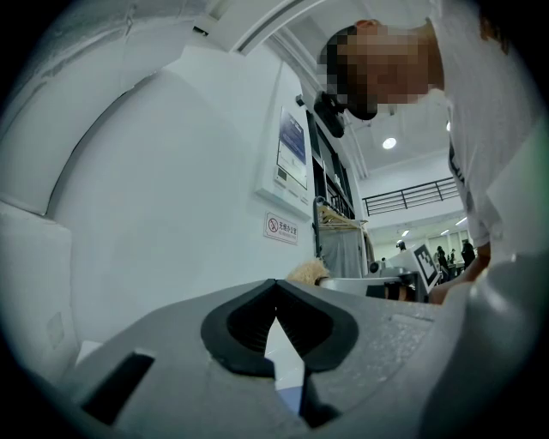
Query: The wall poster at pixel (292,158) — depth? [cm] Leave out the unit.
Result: 76.2
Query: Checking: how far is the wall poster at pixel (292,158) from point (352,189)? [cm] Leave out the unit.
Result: 484.8
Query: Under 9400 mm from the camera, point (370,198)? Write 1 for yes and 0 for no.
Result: 1
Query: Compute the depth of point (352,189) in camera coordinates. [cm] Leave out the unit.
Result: 455.3
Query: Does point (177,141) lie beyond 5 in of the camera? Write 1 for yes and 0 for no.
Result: 1
